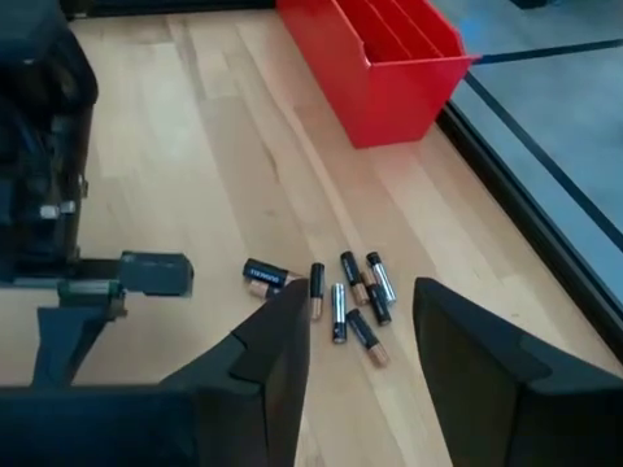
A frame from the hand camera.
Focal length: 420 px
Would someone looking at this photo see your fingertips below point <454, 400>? no
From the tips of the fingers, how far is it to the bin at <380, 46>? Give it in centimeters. 43.8
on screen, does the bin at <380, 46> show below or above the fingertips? above
